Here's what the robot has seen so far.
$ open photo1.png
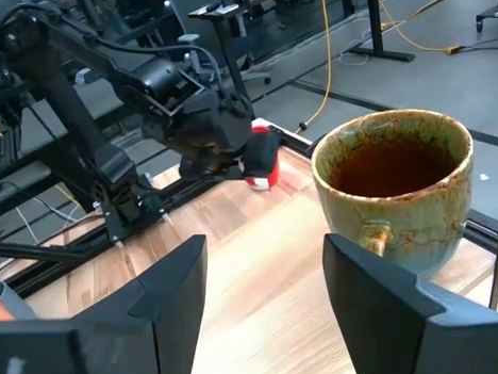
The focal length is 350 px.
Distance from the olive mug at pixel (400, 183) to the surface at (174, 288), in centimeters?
~25.7 centimetres

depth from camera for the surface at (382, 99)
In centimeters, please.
~268.6 centimetres

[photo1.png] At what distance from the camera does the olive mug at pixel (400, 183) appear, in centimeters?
~28.4 centimetres

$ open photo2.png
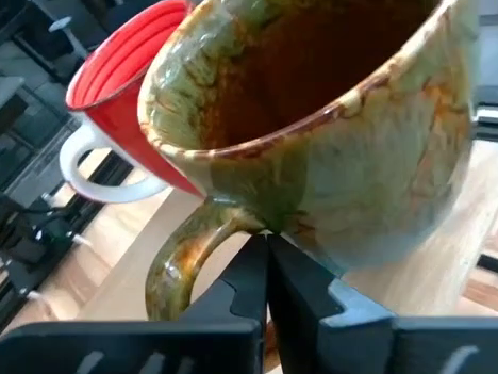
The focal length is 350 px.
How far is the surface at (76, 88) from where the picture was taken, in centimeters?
~19.2 centimetres

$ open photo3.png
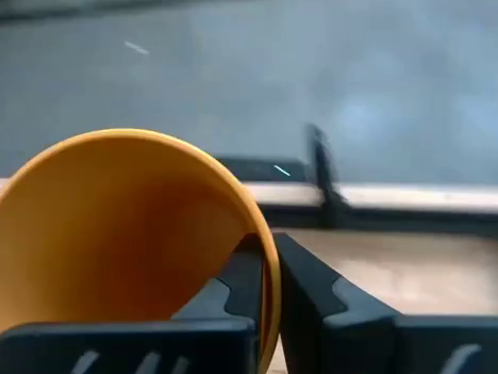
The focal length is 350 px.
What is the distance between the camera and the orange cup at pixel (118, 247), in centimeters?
~13.9 centimetres

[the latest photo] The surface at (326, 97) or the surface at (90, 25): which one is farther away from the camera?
the surface at (90, 25)

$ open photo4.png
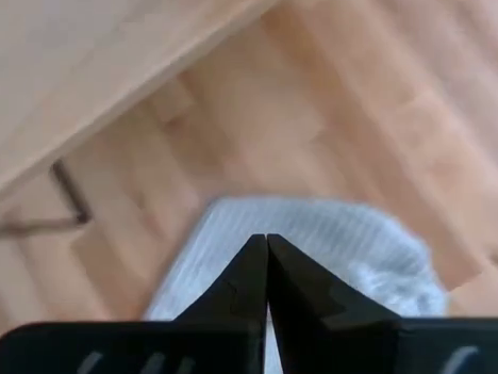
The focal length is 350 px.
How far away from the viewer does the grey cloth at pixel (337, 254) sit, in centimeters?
~26.1 centimetres

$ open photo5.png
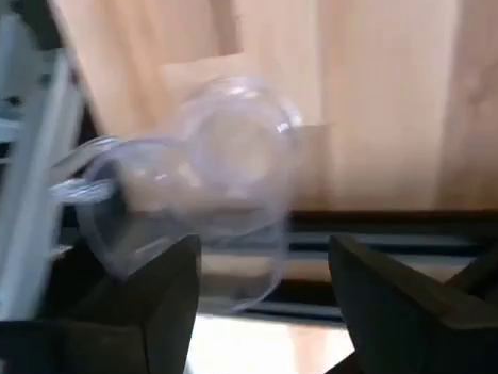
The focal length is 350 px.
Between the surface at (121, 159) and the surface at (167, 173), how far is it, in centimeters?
~2.9 centimetres

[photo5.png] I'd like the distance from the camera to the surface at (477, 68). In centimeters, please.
~14.3 centimetres

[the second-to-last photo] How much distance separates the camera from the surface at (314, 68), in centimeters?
~30.4 centimetres

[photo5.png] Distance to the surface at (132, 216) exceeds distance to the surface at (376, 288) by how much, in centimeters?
~14.1 centimetres

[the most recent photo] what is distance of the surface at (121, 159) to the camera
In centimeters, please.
~20.2 centimetres

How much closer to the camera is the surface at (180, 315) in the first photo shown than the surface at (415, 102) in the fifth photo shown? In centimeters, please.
8.5 centimetres

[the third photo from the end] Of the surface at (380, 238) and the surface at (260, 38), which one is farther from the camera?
the surface at (260, 38)

